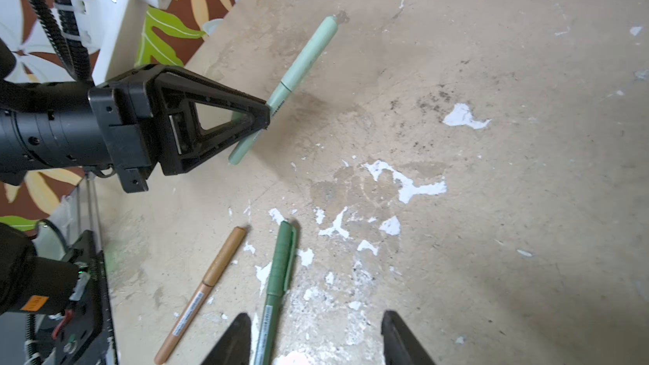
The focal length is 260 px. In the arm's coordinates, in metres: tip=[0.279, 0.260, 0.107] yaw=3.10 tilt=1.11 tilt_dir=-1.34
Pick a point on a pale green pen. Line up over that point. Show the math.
Pale green pen: at (323, 35)
Spot straight below the gripper: (384, 340)
Offset right in the picture ~ 0.005 m (measured parallel to the ground, though from here the point appears left of the landing spot)
Offset up in the picture ~ 0.181 m
Picture right, in the arm's axes = (cos(yaw), sin(yaw)) = (cos(3.10), sin(3.10)) = (-0.999, 0.042)
Picture up, in the arm's axes = (-sin(yaw), cos(yaw)) = (-0.042, -0.999)
Move = offset right * picture right + offset up * picture up = 0.005 * (-0.999, 0.042) + 0.181 * (-0.042, -0.999) = (-0.013, -0.181) m
Target = tip + move = (0.279, 0.260) + (-0.013, -0.181) = (0.266, 0.079) m
Distance to move = sqrt((-0.013)**2 + (-0.181)**2) = 0.181 m
Lined up before the move (within 0.02 m)? 0.181 >= 0.02, so no
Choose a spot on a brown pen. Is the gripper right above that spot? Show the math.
Brown pen: at (232, 243)
Spot straight below the gripper: (384, 340)
Offset right in the picture ~ -0.135 m
Offset up in the picture ~ 0.079 m
Picture right, in the arm's axes = (cos(yaw), sin(yaw)) = (cos(3.10), sin(3.10)) = (-0.999, 0.042)
Picture up, in the arm's axes = (-sin(yaw), cos(yaw)) = (-0.042, -0.999)
Move = offset right * picture right + offset up * picture up = -0.135 * (-0.999, 0.042) + 0.079 * (-0.042, -0.999) = (0.132, -0.085) m
Target = tip + move = (0.279, 0.260) + (0.132, -0.085) = (0.411, 0.175) m
Distance to move = sqrt(0.132**2 + (-0.085)**2) = 0.157 m
Lined up (within 0.02 m)? 0.157 >= 0.02, so no
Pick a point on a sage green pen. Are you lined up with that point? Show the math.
Sage green pen: at (279, 280)
Spot straight below the gripper: (384, 340)
Offset right in the picture ~ -0.079 m
Offset up in the picture ~ 0.041 m
Picture right, in the arm's axes = (cos(yaw), sin(yaw)) = (cos(3.10), sin(3.10)) = (-0.999, 0.042)
Picture up, in the arm's axes = (-sin(yaw), cos(yaw)) = (-0.042, -0.999)
Move = offset right * picture right + offset up * picture up = -0.079 * (-0.999, 0.042) + 0.041 * (-0.042, -0.999) = (0.077, -0.044) m
Target = tip + move = (0.279, 0.260) + (0.077, -0.044) = (0.356, 0.216) m
Distance to move = sqrt(0.077**2 + (-0.044)**2) = 0.089 m
Lined up (within 0.02 m)? 0.089 >= 0.02, so no
